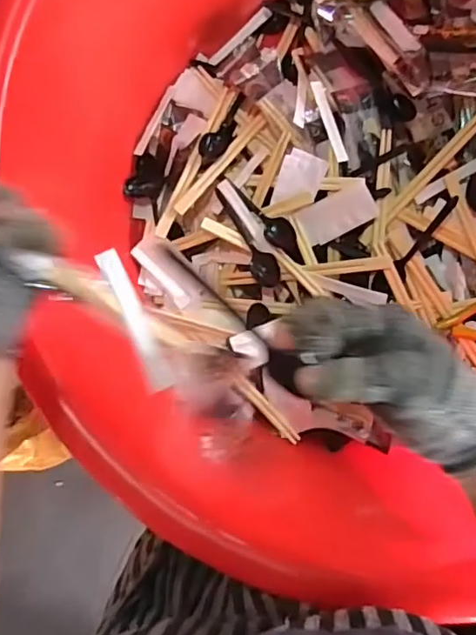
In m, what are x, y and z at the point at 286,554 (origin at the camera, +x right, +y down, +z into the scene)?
(0.040, 0.189, 0.460)

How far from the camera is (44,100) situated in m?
0.482

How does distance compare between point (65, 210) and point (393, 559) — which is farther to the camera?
point (65, 210)

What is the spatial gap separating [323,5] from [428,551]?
1.793 ft

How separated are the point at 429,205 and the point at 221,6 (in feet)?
1.050

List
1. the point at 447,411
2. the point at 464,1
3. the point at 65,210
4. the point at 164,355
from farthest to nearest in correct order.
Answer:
the point at 464,1 → the point at 65,210 → the point at 164,355 → the point at 447,411

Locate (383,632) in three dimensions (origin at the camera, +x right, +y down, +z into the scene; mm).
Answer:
(68, 147, 267)

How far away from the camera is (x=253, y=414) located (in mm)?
598

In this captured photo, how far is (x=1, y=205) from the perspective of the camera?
0.336 m

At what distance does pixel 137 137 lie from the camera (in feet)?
1.993

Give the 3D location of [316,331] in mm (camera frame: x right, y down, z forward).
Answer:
(45, 8, 319)

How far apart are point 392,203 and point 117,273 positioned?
1.127ft

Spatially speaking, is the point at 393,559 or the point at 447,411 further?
the point at 393,559

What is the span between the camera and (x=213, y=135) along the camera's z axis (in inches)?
23.57

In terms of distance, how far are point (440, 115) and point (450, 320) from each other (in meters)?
0.214

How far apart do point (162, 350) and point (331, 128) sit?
1.061 feet

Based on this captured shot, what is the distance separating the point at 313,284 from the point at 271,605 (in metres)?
0.299

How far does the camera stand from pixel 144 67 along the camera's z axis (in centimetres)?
57.7

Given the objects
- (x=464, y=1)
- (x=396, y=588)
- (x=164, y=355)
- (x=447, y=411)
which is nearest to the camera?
(x=447, y=411)

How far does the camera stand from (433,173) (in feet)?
1.832

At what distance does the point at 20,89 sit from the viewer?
18.03 inches

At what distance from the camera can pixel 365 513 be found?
1.617ft

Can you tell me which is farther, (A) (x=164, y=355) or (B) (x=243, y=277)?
(B) (x=243, y=277)
